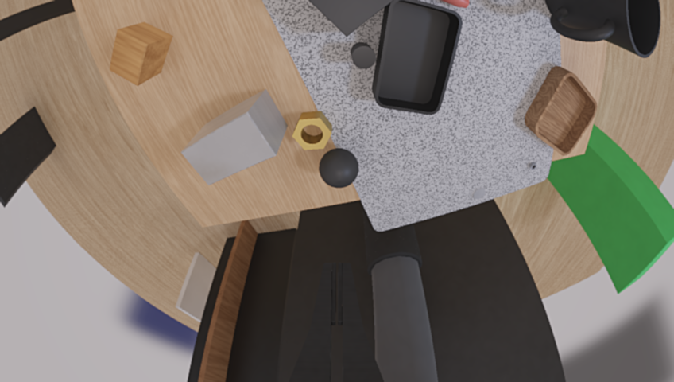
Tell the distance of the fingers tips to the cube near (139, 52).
0.226 m
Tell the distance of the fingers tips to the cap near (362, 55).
0.146 m
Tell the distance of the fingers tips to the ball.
0.115 m
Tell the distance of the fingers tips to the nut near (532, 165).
0.301 m
